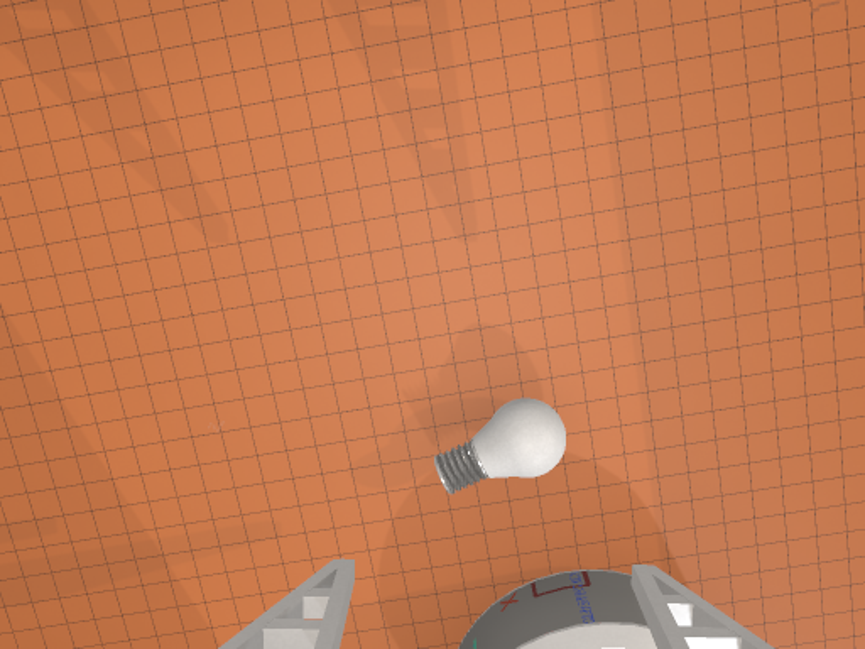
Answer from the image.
Query: Which way must you shift to be aligned with the surface at <304, 49>: left or right?
[A] right
[B] left
Result: [B] left
Query: Find the distance between the bulb near <507, 447> and the camera.
[A] 5.3 in
[B] 7.8 in
Result: [B] 7.8 in
Query: I'm aiming for the surface at <416, 169>: left or right from here?
[A] right
[B] left
Result: [B] left
Query: Please say whether the surface at <122, 411> lies to the right of the robot's hand.
[A] Yes
[B] No
Result: [B] No
Query: how much left or right till im lined up with the bulb near <507, 447>
In inches, please.
Result: Right: 0.2 in
Query: Determine the axial distance between the fingertips and the surface at <122, 411>.
[A] 9.8 in
[B] 2.2 in
[C] 4.6 in
[D] 1.0 in
Result: [B] 2.2 in
